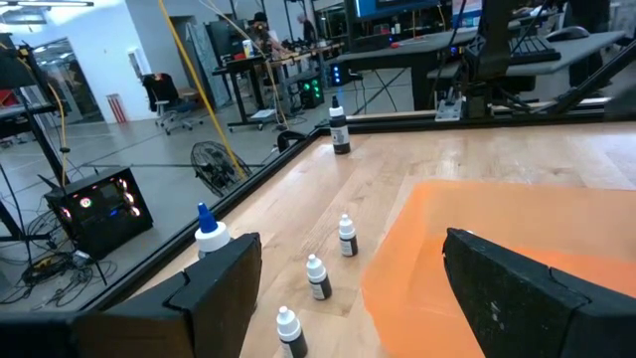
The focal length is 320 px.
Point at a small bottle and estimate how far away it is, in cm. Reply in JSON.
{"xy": [290, 331], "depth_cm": 24.8}
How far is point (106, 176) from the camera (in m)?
2.180
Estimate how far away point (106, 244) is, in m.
2.163
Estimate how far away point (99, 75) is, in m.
5.158
